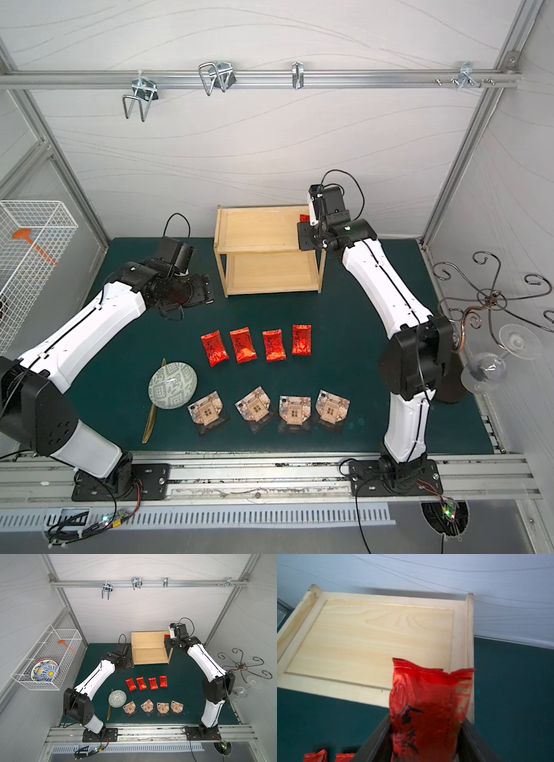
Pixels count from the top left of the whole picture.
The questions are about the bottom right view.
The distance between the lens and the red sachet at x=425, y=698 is 7 cm.
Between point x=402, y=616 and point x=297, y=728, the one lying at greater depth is point x=297, y=728.
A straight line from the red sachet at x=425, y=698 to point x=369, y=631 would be 18 cm long.
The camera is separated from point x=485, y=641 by 40 cm.
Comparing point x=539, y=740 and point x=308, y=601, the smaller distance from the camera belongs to point x=308, y=601.
